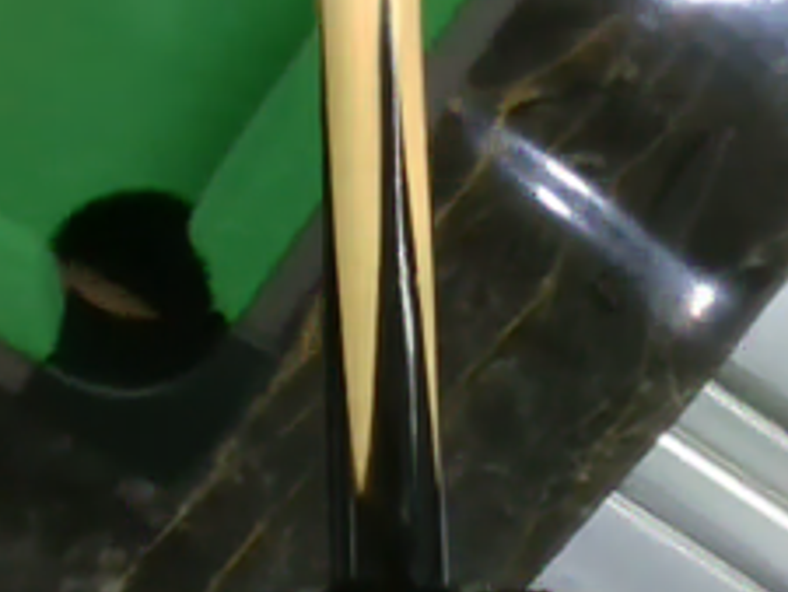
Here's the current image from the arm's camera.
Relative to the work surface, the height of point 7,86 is 51 mm.
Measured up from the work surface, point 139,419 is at 69 mm.
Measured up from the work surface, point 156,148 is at 51 mm.
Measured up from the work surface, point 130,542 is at 0 mm.
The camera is 346 mm above the work surface.
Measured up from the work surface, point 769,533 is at 0 mm.
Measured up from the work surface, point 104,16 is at 50 mm.
